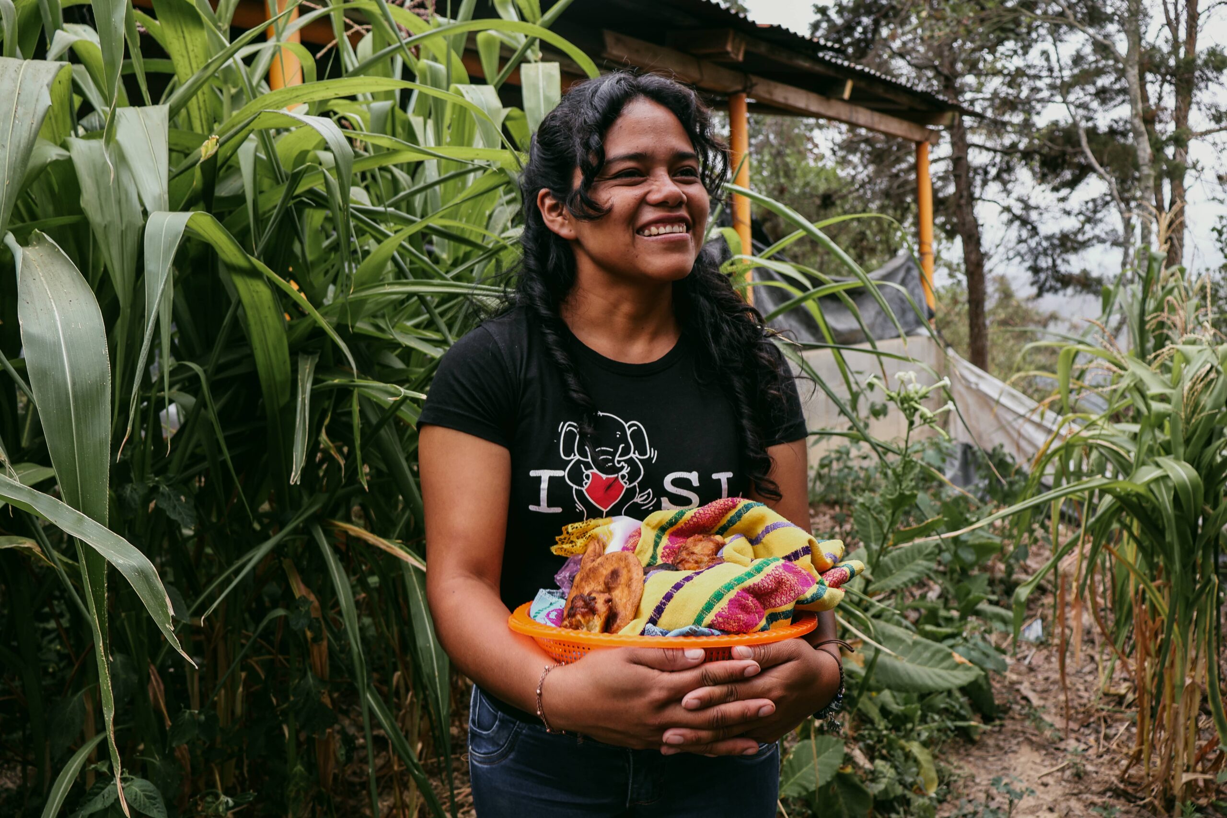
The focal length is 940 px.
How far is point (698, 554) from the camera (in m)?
0.96
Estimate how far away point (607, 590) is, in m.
0.92
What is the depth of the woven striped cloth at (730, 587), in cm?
94.9
